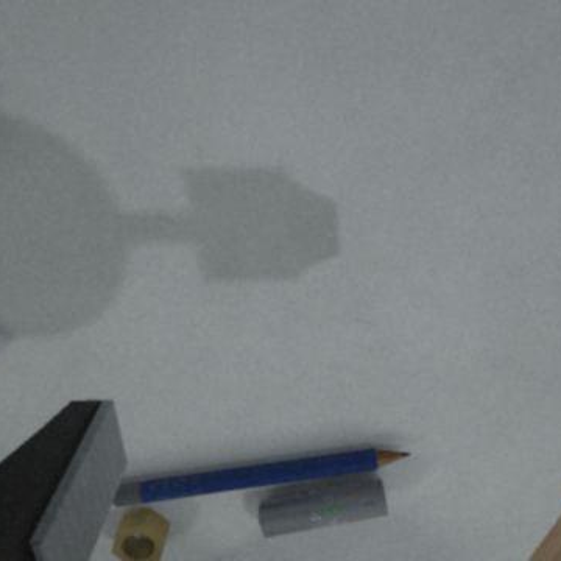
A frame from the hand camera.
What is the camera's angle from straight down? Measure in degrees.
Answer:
19 deg
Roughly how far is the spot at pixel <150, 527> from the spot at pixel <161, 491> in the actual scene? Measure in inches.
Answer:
0.7 inches
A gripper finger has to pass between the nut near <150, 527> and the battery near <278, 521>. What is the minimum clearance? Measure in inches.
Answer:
1.5 inches
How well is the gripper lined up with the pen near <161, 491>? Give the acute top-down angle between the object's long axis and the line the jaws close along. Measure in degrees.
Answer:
7 deg
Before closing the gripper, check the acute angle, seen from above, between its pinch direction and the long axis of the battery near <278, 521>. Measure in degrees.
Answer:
10 deg
